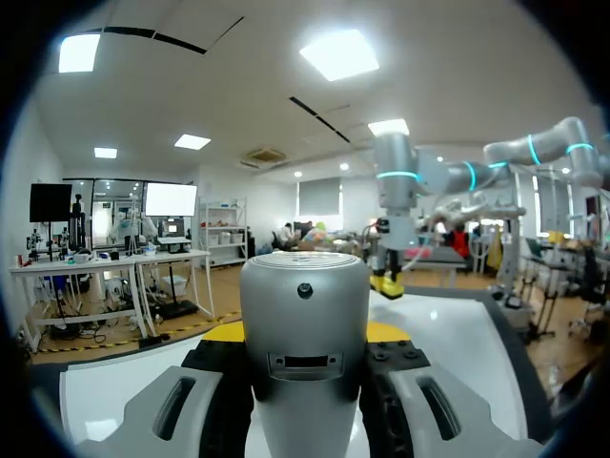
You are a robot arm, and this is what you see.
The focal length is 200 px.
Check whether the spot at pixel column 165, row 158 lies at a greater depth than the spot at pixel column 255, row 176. no
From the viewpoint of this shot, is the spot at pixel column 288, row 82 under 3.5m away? yes
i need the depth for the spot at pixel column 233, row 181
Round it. 5.0m
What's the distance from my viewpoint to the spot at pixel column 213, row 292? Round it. 2.8m
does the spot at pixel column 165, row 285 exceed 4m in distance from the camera no
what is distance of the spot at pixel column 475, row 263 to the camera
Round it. 3.4m
